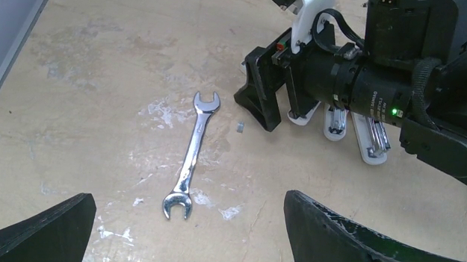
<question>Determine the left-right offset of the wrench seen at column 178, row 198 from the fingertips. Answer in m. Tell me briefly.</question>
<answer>0.024 meters left or so.</answer>
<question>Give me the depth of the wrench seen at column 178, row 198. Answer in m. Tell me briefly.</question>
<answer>Roughly 0.369 meters.</answer>
